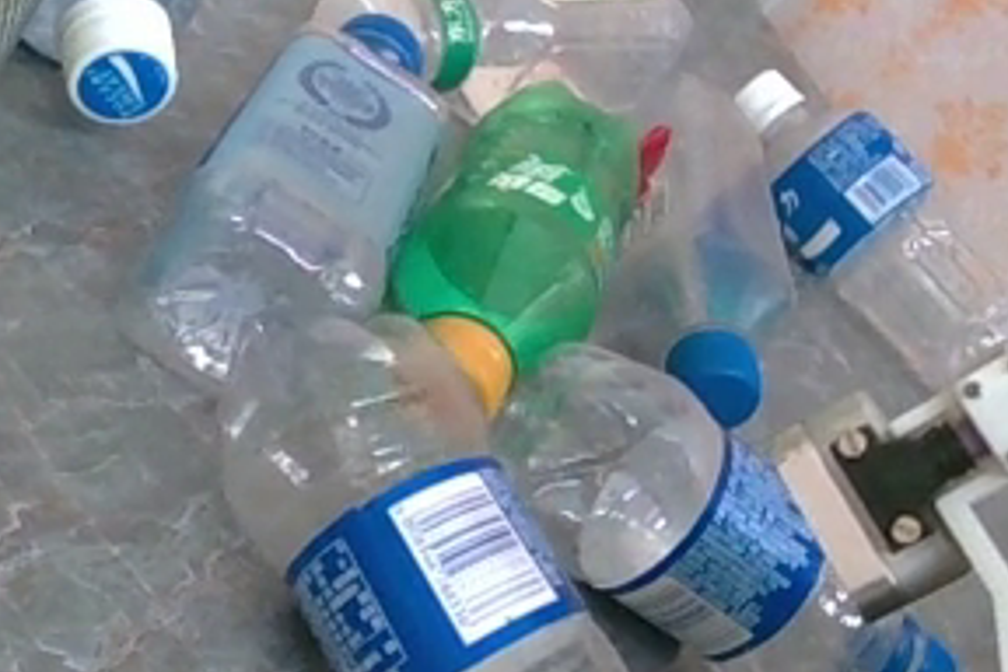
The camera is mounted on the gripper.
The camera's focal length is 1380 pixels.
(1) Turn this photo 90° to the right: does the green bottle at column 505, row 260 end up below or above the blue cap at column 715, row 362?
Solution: above
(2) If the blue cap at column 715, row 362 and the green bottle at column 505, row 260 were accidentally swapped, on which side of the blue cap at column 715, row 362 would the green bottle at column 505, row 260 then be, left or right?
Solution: right
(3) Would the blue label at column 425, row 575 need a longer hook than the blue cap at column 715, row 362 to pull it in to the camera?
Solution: no
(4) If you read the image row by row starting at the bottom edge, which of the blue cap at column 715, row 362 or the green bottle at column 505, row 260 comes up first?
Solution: the blue cap
